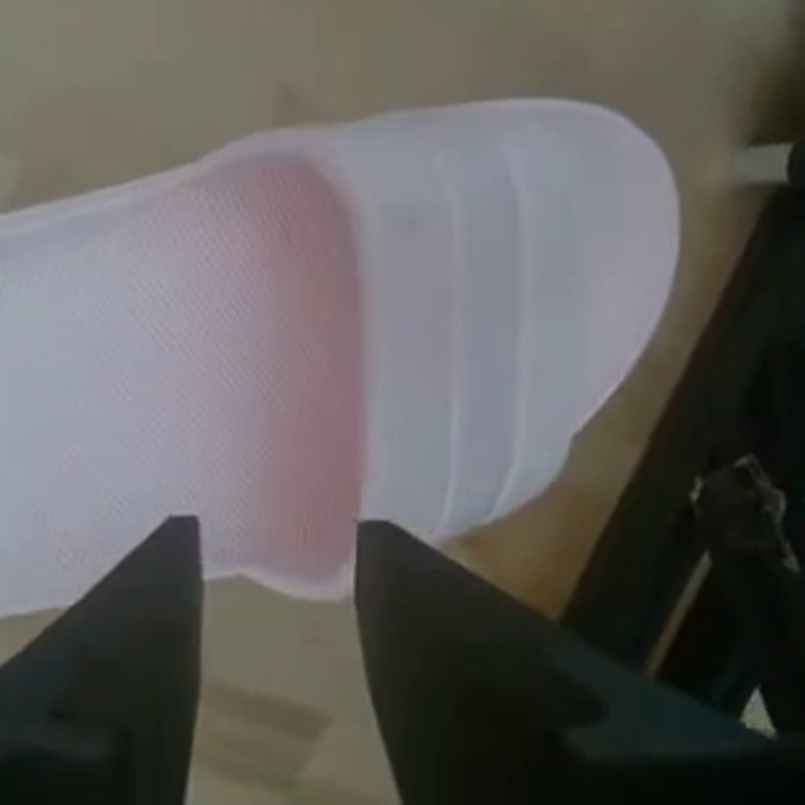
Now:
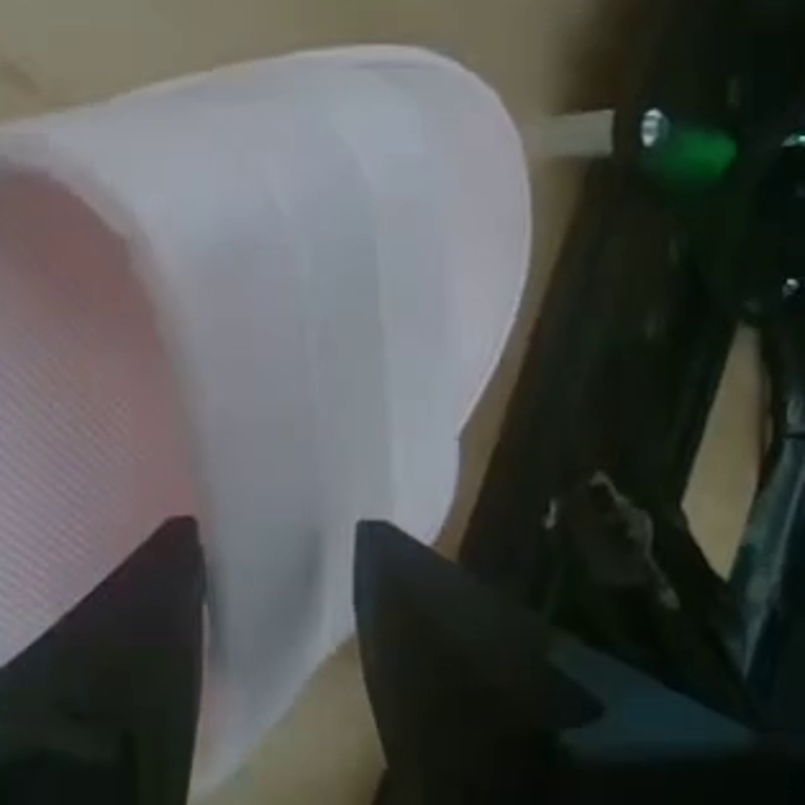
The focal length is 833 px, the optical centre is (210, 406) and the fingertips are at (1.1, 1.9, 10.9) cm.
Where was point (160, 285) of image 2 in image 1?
[365, 263]
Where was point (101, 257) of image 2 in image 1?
[336, 230]
